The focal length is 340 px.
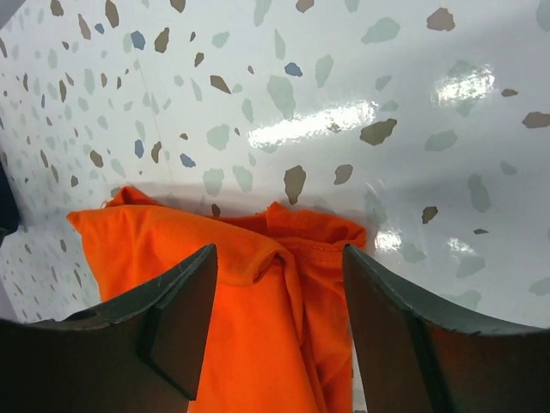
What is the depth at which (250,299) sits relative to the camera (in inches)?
8.03

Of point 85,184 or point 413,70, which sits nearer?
point 413,70

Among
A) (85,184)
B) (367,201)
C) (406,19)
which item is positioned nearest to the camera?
(406,19)

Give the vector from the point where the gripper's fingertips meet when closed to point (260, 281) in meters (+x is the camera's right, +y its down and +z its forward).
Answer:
(-0.011, 0.022, 0.044)

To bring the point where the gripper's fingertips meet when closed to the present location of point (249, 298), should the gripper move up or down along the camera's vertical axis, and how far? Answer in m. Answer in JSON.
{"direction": "down", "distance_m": 0.035}

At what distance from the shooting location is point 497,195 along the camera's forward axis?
0.482 feet

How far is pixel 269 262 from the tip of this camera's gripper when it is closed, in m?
0.030

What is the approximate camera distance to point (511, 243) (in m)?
0.149

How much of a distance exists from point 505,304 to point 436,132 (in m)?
0.088

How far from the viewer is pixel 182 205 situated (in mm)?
267

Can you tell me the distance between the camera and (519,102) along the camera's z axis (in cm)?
13.3

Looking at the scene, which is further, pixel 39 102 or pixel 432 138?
pixel 39 102

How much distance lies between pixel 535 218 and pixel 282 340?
0.460ft

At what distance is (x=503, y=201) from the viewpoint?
0.146m

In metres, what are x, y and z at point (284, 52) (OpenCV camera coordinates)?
(0.001, -0.086, 0.180)

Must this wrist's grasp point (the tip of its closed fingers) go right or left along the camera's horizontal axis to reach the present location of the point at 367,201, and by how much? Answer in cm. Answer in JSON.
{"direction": "right", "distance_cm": 4.7}

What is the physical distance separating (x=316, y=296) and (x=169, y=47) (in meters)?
0.186

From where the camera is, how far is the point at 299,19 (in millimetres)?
170

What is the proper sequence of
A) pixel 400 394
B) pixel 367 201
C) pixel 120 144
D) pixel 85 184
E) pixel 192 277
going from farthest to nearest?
pixel 85 184
pixel 120 144
pixel 367 201
pixel 192 277
pixel 400 394

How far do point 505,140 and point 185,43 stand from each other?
190 mm

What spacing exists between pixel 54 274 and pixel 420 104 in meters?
0.517

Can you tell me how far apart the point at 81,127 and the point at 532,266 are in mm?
358

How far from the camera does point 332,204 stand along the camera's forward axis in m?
0.193

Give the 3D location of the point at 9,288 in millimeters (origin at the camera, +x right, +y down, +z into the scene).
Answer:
(-511, 144, 625)

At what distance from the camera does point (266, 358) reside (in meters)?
0.207

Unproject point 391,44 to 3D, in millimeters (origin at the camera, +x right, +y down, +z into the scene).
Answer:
(49, -75, 151)

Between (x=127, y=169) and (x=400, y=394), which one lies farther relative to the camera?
(x=127, y=169)
